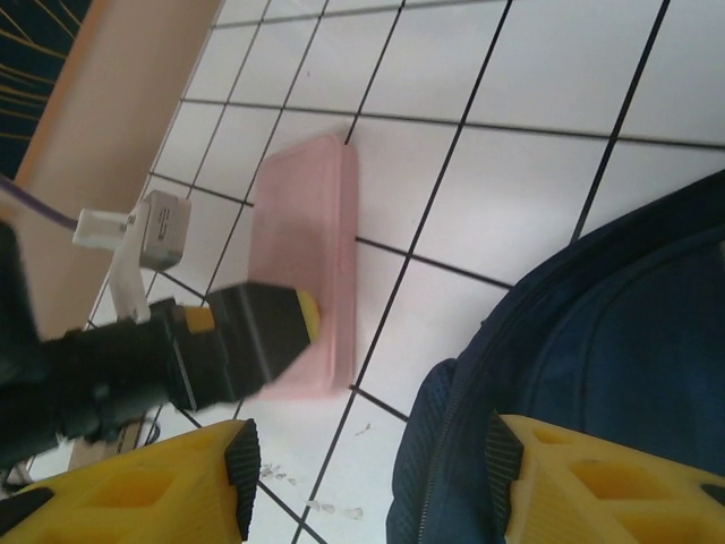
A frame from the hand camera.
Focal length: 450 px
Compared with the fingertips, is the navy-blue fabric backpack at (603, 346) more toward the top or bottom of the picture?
top
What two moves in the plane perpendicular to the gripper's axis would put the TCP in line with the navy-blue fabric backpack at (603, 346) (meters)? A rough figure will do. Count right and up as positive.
[0.11, -0.05]
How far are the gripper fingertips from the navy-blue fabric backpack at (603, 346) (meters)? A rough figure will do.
0.15
